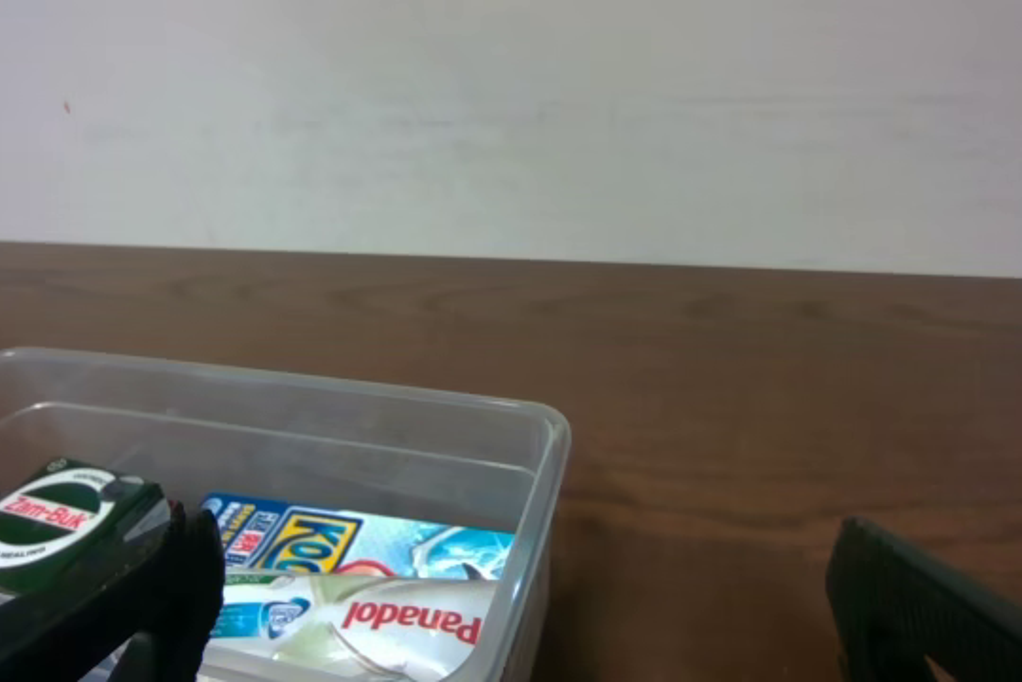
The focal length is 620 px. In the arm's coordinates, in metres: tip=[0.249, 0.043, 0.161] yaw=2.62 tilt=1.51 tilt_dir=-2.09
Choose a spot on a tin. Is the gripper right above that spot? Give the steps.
Tin: at (40, 527)
Going straight down, the gripper lands: below the image
Gap right in the image ≈ -0.218 m
Gap up in the image ≈ 0.122 m
Image right, in the arm's axes = (cos(yaw), sin(yaw)) = (cos(2.62), sin(2.62)) = (-0.867, 0.498)
Image up, in the arm's axes = (-sin(yaw), cos(yaw)) = (-0.498, -0.867)
Move = gap right × image right + gap up × image up = -0.218 × (-0.867, 0.498) + 0.122 × (-0.498, -0.867) = (0.128, -0.214) m
Target = tip + move = (0.249, 0.043) + (0.128, -0.214) = (0.377, -0.171) m
Distance to move = √(0.128² + (-0.214)²) = 0.249 m
Lined up (within 0.02 m)? 0.249 ≥ 0.02, so no
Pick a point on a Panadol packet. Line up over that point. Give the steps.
Panadol packet: at (405, 620)
Going straight down, the gripper lands: below the image
Gap right in the image ≈ -0.052 m
Gap up in the image ≈ 0.072 m
Image right, in the arm's axes = (cos(yaw), sin(yaw)) = (cos(2.62), sin(2.62)) = (-0.867, 0.498)
Image up, in the arm's axes = (-sin(yaw), cos(yaw)) = (-0.498, -0.867)
Move = gap right × image right + gap up × image up = -0.052 × (-0.867, 0.498) + 0.072 × (-0.498, -0.867) = (0.009, -0.088) m
Target = tip + move = (0.249, 0.043) + (0.009, -0.088) = (0.258, -0.045) m
Distance to move = √(0.009² + (-0.088)²) = 0.088 m
Lined up before moving (within 0.02 m)? 0.088 ≥ 0.02, so no
